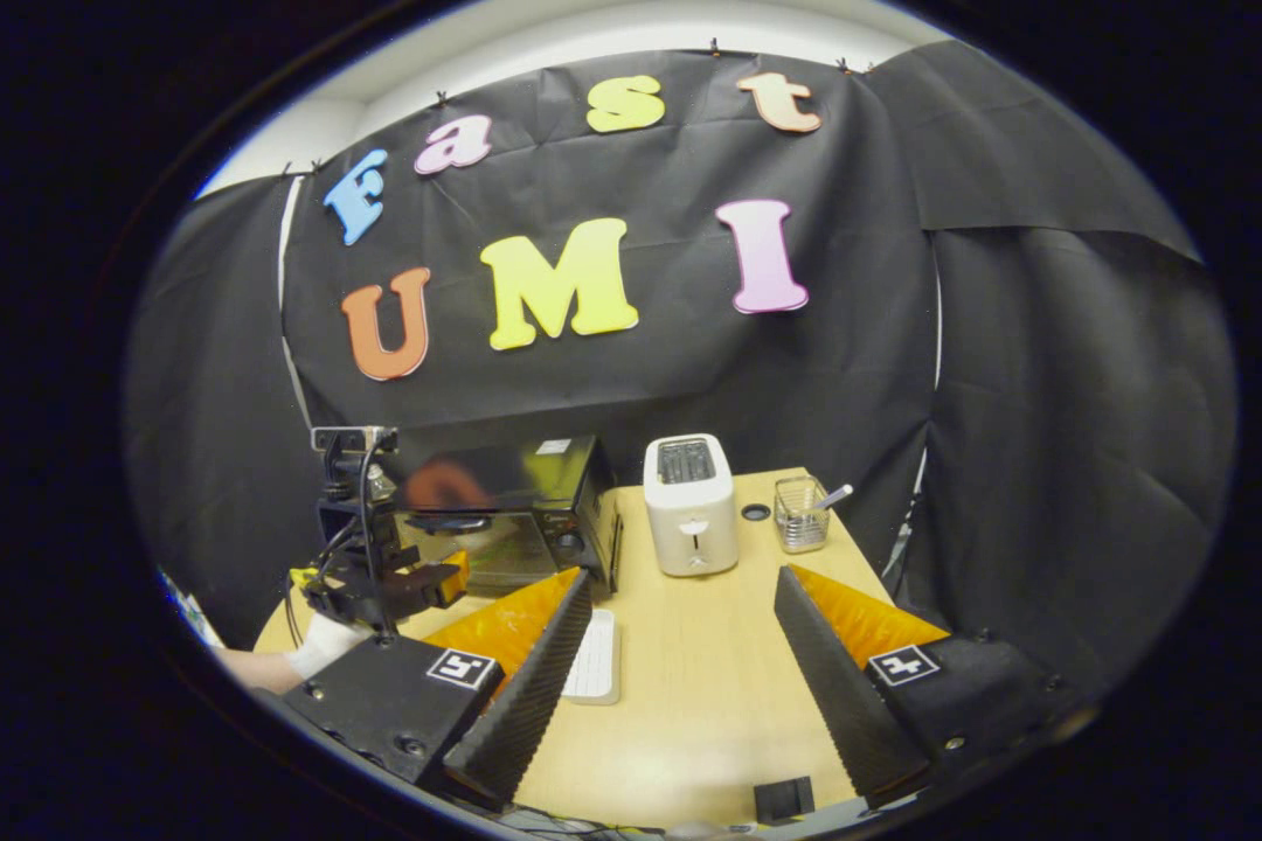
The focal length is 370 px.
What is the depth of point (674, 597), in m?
0.494
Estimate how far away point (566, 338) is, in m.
0.786
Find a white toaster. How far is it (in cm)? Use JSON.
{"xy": [687, 474], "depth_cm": 52.8}
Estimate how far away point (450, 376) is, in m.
0.805
